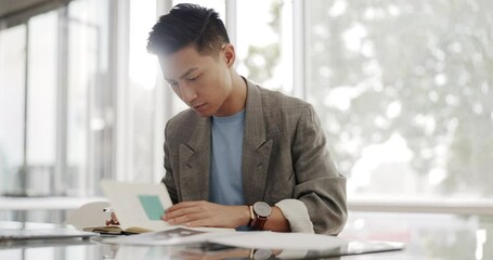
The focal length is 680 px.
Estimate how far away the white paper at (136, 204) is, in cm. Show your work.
Endpoints: (106, 196), (172, 201)
True size ≈ 14.0 cm
Apparent size = √((172 − 106)² + (201 − 196)²) = 66 px
Depth = focal length × true size / apparent size = 680 × 14.0 / 66 = 144.2 cm
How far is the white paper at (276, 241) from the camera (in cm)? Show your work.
Endpoints: (209, 238), (344, 243)
True size ≈ 21.2 cm
Apparent size = √((344 − 209)² + (243 − 238)²) = 135 px
Depth = focal length × true size / apparent size = 680 × 21.2 / 135 = 106.8 cm
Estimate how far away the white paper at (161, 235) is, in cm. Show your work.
Endpoints: (103, 242), (234, 229)
True size ≈ 22.1 cm
Apparent size = √((234 − 103)² + (242 − 229)²) = 132 px
Depth = focal length × true size / apparent size = 680 × 22.1 / 132 = 113.8 cm
